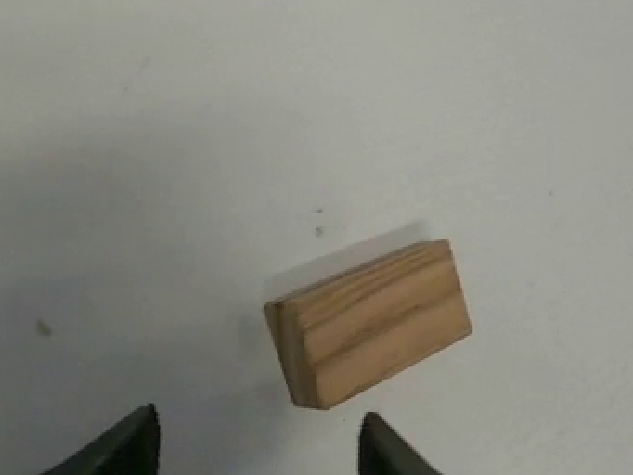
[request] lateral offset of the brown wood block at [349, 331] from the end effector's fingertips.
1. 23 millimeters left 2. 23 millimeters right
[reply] 2. 23 millimeters right
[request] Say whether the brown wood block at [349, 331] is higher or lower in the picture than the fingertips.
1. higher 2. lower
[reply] 1. higher
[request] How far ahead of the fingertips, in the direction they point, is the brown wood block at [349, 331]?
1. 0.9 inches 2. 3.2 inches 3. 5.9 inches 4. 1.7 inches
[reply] 4. 1.7 inches
